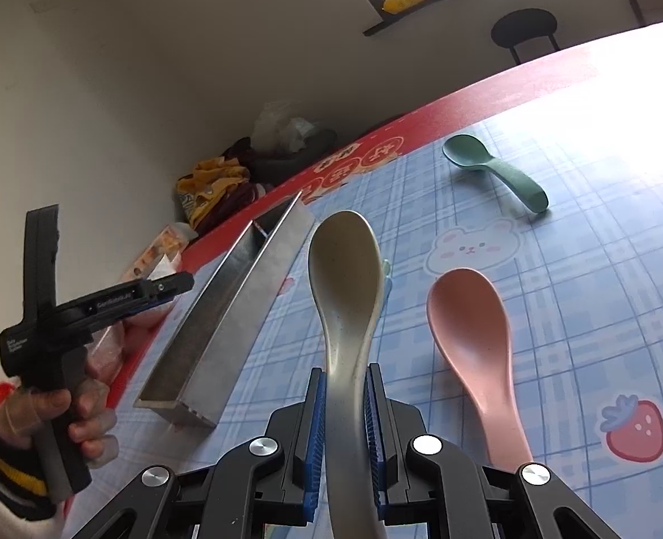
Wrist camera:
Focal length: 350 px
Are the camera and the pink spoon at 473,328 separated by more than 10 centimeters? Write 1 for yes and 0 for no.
1

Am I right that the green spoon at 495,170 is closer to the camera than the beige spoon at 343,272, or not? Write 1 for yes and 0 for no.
0

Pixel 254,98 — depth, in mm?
1291

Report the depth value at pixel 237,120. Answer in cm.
136.8

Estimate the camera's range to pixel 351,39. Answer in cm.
107.0

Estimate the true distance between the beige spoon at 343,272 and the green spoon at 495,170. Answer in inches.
6.0

